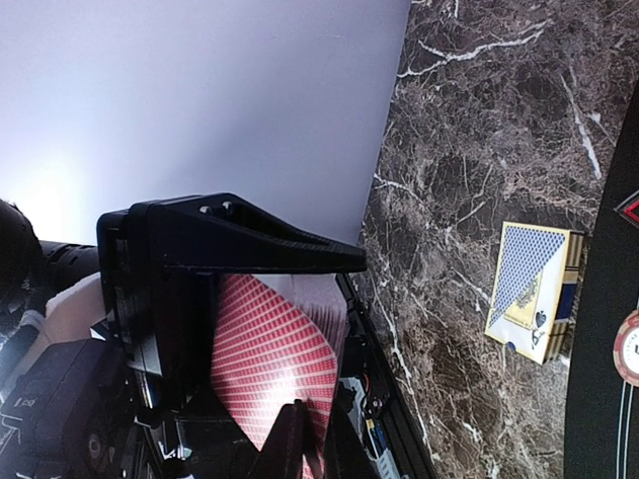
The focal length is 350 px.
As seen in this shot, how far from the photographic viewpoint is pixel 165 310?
0.405 ft

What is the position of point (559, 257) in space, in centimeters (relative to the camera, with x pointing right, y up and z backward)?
(15.3, -1.1, -18.5)

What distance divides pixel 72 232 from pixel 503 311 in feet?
2.19

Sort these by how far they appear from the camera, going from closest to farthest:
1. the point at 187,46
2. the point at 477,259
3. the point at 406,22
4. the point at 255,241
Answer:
the point at 255,241
the point at 477,259
the point at 187,46
the point at 406,22

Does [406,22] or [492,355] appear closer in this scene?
[492,355]

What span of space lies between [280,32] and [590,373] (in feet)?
1.78

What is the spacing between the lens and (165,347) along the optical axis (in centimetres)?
12.3

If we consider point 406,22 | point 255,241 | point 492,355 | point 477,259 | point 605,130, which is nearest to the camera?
point 255,241

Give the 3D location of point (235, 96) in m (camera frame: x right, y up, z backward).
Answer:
(-0.127, 0.218, -0.488)

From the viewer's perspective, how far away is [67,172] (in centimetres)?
47.7

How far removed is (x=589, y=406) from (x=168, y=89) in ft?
1.98

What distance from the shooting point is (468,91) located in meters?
0.31

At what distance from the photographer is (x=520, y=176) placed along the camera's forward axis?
24.6cm

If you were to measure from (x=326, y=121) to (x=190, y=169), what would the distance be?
0.23 m

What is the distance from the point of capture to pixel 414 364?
381 millimetres

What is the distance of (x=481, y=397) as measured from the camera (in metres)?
0.26

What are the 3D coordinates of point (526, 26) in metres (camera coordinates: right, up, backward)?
(0.177, 0.181, -0.222)

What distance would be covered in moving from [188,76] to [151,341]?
46.4cm

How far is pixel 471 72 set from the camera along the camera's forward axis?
0.30 metres

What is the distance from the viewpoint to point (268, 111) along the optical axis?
1.673ft

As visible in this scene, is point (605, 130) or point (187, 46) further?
point (187, 46)

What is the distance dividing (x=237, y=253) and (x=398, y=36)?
20.48 inches

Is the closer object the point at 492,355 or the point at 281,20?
the point at 492,355
